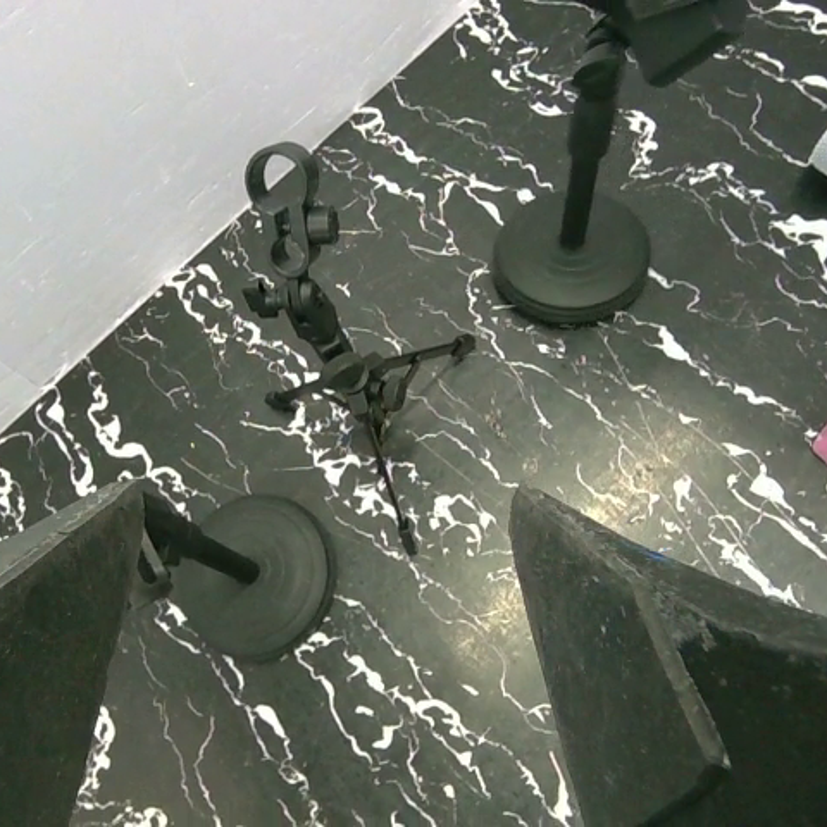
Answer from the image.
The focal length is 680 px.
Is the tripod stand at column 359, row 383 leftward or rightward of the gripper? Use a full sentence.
The tripod stand at column 359, row 383 is positioned to the gripper's right.

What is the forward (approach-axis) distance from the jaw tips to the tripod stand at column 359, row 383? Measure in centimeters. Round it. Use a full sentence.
Depth-wise, along the approach, the tripod stand at column 359, row 383 lies in front of the fingers by 19 centimeters.

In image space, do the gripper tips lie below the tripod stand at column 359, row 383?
Yes.

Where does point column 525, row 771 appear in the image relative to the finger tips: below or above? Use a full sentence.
In the image, point column 525, row 771 is below the finger tips.

